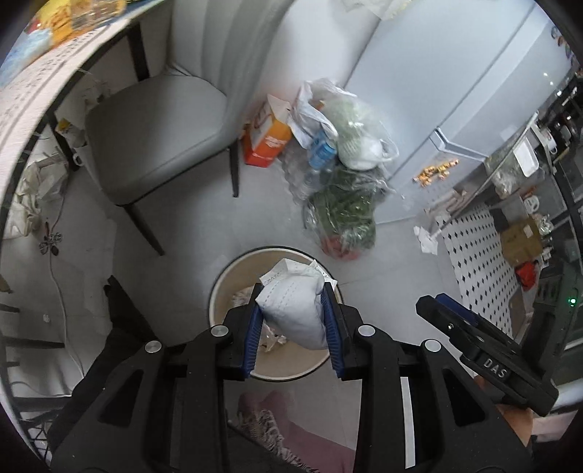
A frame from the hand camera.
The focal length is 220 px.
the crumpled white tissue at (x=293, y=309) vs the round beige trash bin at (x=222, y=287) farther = the round beige trash bin
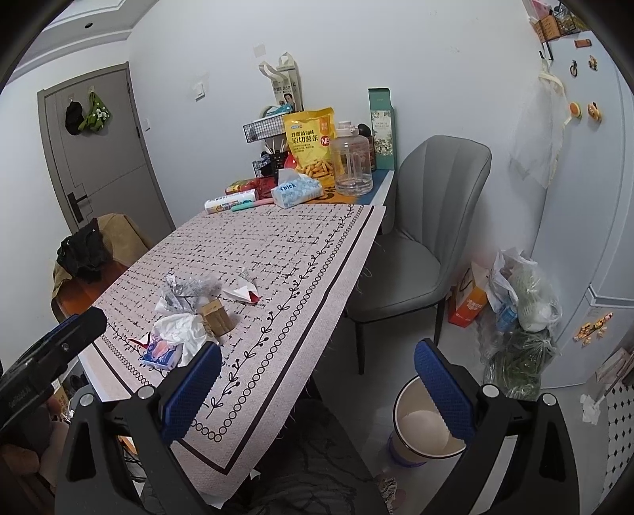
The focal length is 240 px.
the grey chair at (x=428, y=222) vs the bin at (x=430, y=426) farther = the grey chair
